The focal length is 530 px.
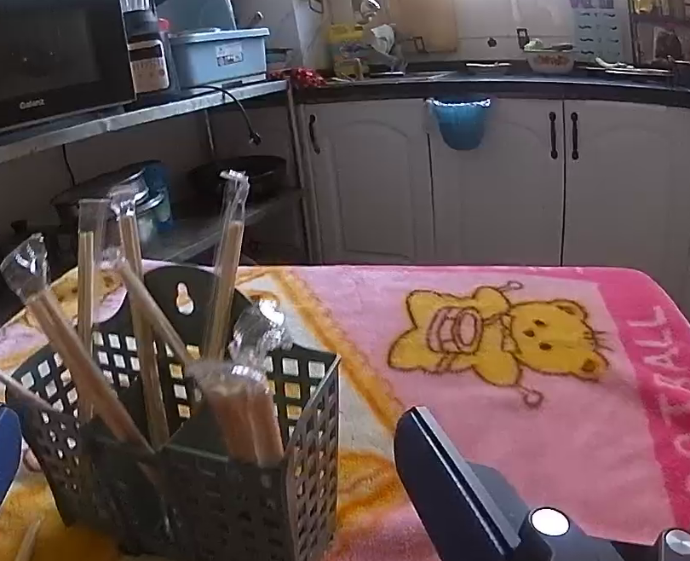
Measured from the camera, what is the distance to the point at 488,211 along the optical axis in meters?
1.512

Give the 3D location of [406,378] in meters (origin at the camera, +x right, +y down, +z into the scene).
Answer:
(0.054, 0.081, 0.436)

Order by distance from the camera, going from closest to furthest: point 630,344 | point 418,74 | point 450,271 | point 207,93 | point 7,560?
point 7,560, point 630,344, point 450,271, point 207,93, point 418,74

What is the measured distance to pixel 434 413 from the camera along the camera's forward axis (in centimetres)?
38.9

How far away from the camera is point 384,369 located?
45.1cm

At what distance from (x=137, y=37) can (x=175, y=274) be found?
1.033 m

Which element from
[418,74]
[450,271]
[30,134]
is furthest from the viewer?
[418,74]

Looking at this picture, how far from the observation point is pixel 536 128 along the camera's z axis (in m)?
1.348

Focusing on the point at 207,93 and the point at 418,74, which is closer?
the point at 207,93

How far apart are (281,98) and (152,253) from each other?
72.2cm

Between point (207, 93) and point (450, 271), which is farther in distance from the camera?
point (207, 93)

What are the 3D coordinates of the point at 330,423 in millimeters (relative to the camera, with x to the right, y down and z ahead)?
(-6, 70, 252)

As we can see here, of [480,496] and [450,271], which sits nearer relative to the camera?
[480,496]

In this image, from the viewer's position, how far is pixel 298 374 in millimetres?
267

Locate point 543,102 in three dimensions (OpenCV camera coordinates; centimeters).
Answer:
(57.1, -46.9, 131.2)

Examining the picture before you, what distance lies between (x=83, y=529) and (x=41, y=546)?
0.102 ft

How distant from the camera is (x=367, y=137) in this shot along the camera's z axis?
157.5 cm

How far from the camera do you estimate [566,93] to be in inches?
50.27

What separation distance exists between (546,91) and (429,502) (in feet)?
4.698

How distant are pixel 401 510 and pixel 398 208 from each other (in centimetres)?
138.7

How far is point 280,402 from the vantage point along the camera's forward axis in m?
0.275

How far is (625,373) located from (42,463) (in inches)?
17.81

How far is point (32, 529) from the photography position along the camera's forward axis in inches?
10.79
